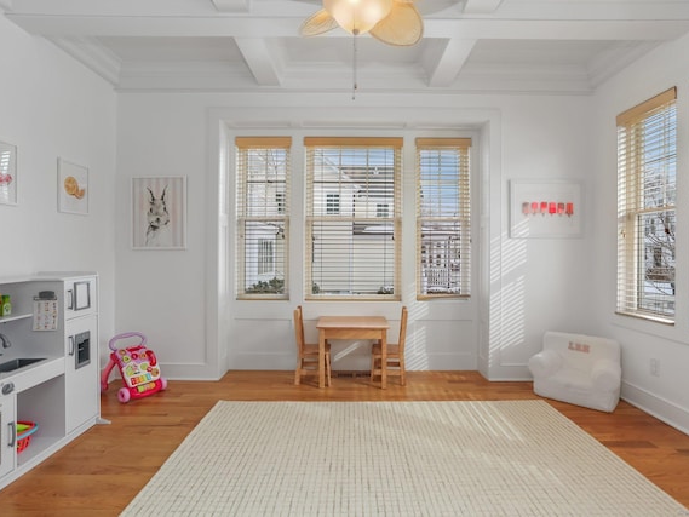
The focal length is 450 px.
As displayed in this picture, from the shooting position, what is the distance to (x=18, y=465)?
104 inches

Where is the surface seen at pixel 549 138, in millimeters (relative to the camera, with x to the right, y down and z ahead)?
(2027, -1187, 4451)

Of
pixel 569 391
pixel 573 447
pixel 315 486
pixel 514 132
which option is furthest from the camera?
pixel 514 132

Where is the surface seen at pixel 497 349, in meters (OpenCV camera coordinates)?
(1.51, 0.90, 4.45)

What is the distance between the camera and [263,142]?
190 inches

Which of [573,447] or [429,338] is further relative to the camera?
[429,338]

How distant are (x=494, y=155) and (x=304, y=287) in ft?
7.74

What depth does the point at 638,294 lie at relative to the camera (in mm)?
3816

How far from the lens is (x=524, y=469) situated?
8.62 feet

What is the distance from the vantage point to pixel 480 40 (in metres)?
3.82

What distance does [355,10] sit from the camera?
80.6 inches

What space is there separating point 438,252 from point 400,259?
431 mm

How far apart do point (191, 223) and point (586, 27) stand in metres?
3.72

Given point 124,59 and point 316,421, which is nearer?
point 316,421

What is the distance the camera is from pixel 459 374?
466 centimetres

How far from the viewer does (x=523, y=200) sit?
4429 mm

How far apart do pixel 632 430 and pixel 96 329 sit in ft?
13.1

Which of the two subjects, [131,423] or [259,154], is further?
[259,154]

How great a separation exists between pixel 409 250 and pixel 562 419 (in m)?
2.14

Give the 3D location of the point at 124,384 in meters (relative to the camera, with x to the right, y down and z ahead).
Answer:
(-1.99, 1.14, 4.16)

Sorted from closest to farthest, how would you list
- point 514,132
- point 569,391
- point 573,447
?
point 573,447, point 569,391, point 514,132

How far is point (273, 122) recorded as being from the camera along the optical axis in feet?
15.2

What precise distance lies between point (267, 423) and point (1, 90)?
294 cm
